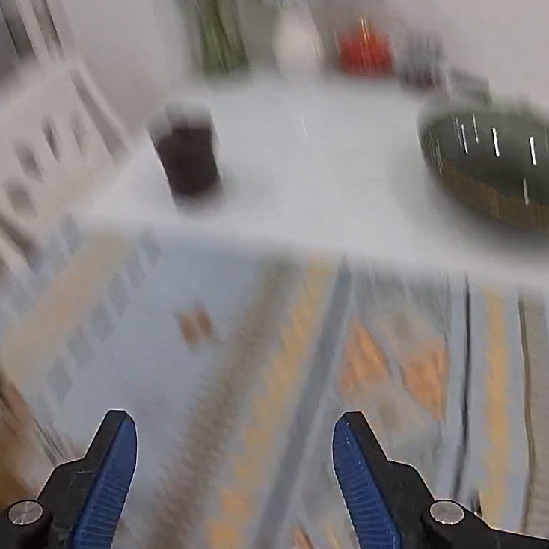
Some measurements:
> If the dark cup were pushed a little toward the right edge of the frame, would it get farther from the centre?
No.
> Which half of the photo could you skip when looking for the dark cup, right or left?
Right.
